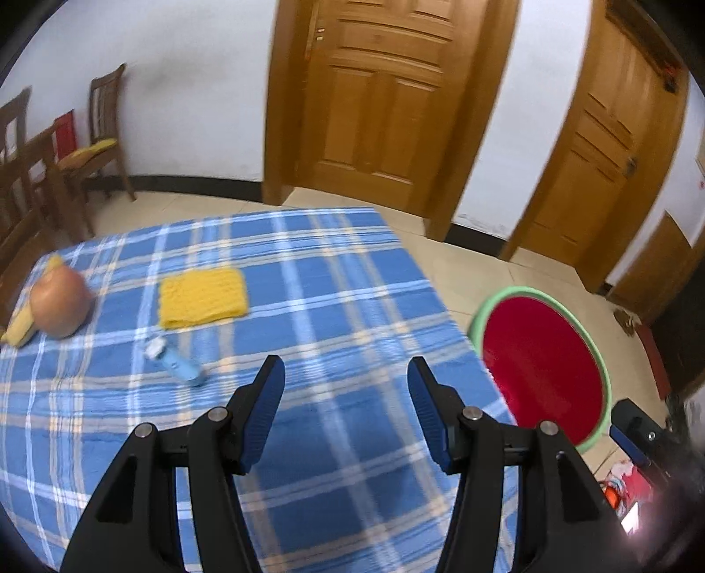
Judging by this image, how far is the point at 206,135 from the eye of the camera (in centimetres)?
109.1

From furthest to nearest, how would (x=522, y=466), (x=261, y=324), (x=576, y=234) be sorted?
(x=576, y=234) > (x=261, y=324) > (x=522, y=466)

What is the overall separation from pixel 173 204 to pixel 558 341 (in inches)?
69.40

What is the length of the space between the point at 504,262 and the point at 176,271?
155.4 centimetres

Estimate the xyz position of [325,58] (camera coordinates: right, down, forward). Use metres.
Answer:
(-0.117, -1.149, 0.964)

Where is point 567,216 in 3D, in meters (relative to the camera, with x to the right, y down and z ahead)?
(1.417, -0.492, 1.294)

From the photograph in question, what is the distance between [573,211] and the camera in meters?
1.258

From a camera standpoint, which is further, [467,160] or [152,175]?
[152,175]

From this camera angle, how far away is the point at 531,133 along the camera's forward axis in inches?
33.70

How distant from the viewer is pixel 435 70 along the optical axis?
0.917m

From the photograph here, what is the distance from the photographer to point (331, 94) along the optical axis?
110.6cm

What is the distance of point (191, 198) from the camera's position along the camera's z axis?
134.0 cm

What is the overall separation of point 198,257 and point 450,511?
32.8 centimetres

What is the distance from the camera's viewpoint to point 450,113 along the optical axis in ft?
3.470

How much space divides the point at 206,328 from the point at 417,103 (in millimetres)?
1362

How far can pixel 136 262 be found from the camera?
0.786 feet

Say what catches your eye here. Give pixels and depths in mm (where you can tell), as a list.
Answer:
- blue plaid tablecloth [331,309]: 244 mm
- onion [60,302]
- yellow cloth [201,298]: 212 mm
